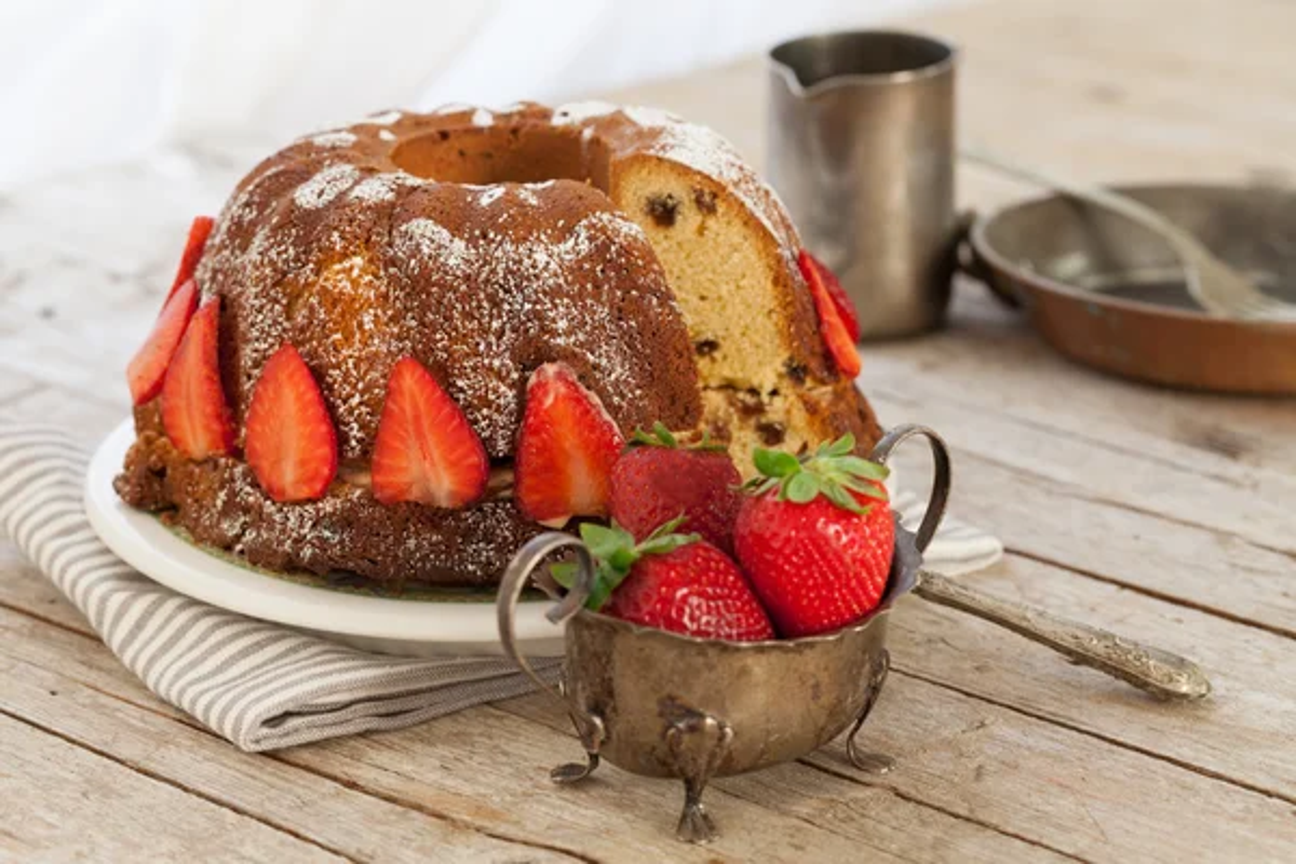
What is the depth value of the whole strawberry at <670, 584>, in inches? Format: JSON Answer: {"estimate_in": 29.8}
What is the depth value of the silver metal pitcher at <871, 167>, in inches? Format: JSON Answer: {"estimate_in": 44.8}
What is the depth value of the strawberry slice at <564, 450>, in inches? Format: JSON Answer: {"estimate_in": 33.2}
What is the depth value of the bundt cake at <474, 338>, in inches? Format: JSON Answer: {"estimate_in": 33.8}
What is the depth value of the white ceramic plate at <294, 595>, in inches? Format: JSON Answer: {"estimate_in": 33.7}
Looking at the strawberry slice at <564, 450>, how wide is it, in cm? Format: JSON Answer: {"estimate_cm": 2.9}
